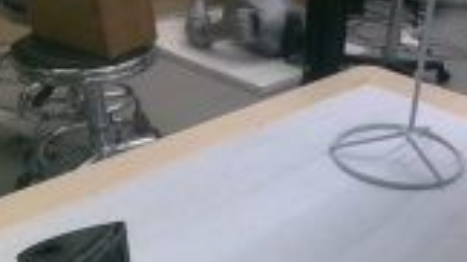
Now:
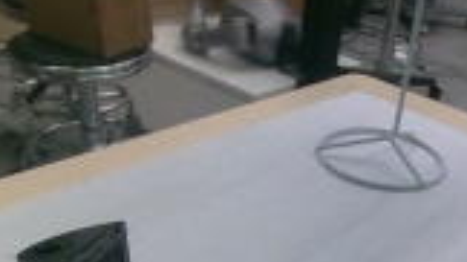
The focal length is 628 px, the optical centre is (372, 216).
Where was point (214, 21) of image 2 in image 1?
[217, 14]
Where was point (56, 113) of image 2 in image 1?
[63, 115]
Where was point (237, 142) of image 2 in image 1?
[248, 145]
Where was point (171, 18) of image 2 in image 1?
[174, 12]
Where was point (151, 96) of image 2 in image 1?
[157, 93]
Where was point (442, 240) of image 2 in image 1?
[465, 240]
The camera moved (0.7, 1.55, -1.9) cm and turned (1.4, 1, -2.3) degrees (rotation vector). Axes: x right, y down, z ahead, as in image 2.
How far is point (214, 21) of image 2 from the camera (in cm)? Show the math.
In image 1: (217, 14)
Lens distortion: small
With the camera's turn undone = (217, 14) rotated by (-1.4, -1, 2.3) degrees = (214, 24)
Shift in y = 24 − 21 = 3 px, too small to triangulate
Estimated depth ≈ 282.8 cm
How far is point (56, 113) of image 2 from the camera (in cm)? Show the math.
In image 1: (63, 115)
Lens distortion: small
With the camera's turn undone = (63, 115) rotated by (-1.4, -1, 2.3) degrees = (55, 117)
Shift in y = 117 − 113 = 4 px, too small to triangulate
Estimated depth ≈ 175.8 cm
